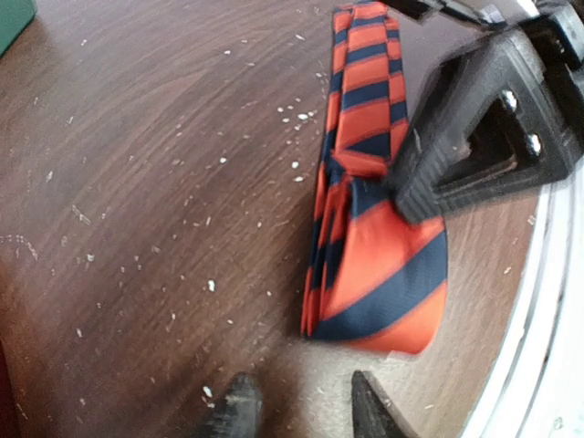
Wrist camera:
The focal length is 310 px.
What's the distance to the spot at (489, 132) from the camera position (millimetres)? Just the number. 125
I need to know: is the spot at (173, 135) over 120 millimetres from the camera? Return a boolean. true
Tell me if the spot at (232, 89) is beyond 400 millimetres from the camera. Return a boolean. false
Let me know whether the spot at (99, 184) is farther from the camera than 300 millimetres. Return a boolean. false
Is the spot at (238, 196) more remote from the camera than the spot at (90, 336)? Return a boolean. true
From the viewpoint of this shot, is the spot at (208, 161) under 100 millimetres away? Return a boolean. false
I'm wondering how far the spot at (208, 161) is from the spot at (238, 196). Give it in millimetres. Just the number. 29
